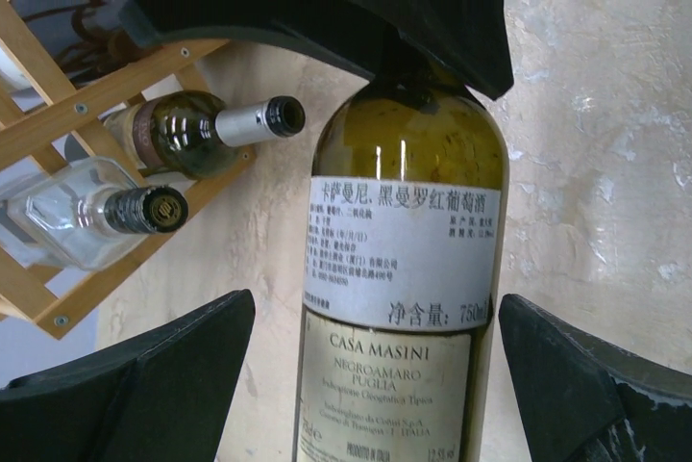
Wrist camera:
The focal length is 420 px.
Does the wine rack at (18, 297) lie on the left-hand or right-hand side of the gripper? Reply in plain English.
Answer: Left, no doubt.
Distance of the wine bottle at (180, 134) from the gripper fingertips (m)? Roughly is fine. Reply in plain English.
Answer: It's 0.26m.
How much approach distance remains between the fingertips and the wine rack (m)? Roughly is fine. Reply in plain English.
Answer: Roughly 0.07m.
